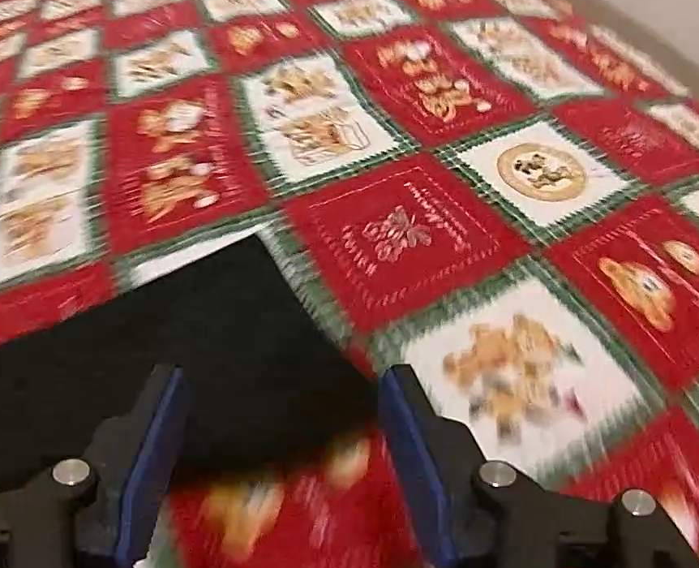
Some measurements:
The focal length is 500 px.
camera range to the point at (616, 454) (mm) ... 162
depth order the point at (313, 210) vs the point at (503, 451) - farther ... point at (313, 210)
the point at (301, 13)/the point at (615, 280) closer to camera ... point at (615, 280)
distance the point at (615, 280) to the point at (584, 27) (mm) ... 390
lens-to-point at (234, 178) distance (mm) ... 288
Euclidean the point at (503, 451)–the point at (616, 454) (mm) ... 46
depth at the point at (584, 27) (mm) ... 455
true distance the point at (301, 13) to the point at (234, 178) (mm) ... 238
